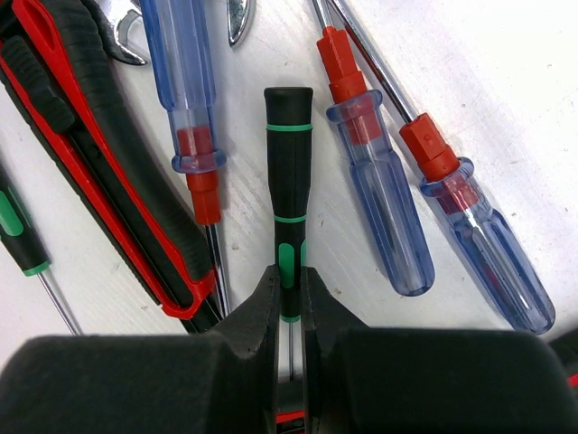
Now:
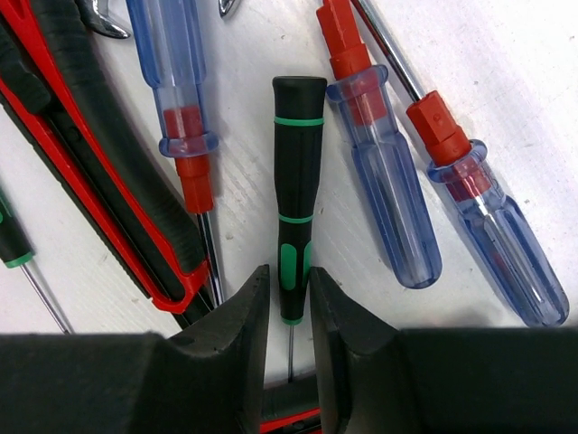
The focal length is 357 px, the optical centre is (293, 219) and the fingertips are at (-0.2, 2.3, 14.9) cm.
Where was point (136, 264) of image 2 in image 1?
[148, 272]
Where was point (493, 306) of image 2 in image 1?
[485, 313]
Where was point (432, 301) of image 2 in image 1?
[427, 309]
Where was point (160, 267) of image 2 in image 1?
[170, 275]
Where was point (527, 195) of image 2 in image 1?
[514, 209]
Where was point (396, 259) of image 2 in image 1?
[391, 269]
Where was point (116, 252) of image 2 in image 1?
[129, 261]
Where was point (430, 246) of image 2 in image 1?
[423, 256]
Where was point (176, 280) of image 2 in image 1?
[185, 288]
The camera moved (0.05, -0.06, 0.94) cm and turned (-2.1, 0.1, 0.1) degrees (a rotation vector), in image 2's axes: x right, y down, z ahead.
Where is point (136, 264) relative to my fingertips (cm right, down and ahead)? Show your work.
Match in image 1: (148, 272)
Lens distortion: small
With the camera's turn undone = (148, 272) rotated by (2.1, -0.1, -0.1) degrees = (148, 259)
Disparity in x = 148 − 136 = 12 px
Pixels from centre = 148 − 293 = -145 px
Depth = (focal length × move right − pixels from centre × move ahead) ÷ disparity = (357 × 0.05 − (-145) × 0.94) ÷ 12 = (17.85 − (-136.3)) ÷ 12 = 154.15 ÷ 12 = 12.8 cm
Right of the camera = (x − centre x) × depth ÷ focal length = (136 − 293) × 12.8 ÷ 357 = -5.6 cm
Down from the camera = (y − centre y) × depth ÷ focal length = (264 − 219) × 12.8 ÷ 357 = 1.6 cm
Offset = (right, down, depth) − fingertips = (-5.6, 1.6, 12.8) − (-0.2, 2.3, 14.9) = (-5.4, -0.7, -2.1) cm
Between the fingers? no
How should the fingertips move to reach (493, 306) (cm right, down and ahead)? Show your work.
Match in image 1: (485, 313)
Lens distortion: small, but the point shifts too little to triangulate reliably
Estimated depth ≈ 14.8 cm
Right of the camera = (x − centre x) × depth ÷ focal length = (493 − 293) × 14.8 ÷ 357 = 8.3 cm
Down from the camera = (y − centre y) × depth ÷ focal length = (306 − 219) × 14.8 ÷ 357 = 3.6 cm
Offset = (right, down, depth) − fingertips = (8.3, 3.6, 14.8) − (-0.2, 2.3, 14.9) = (8.5, 1.3, -0.1) cm
Between the fingers? no
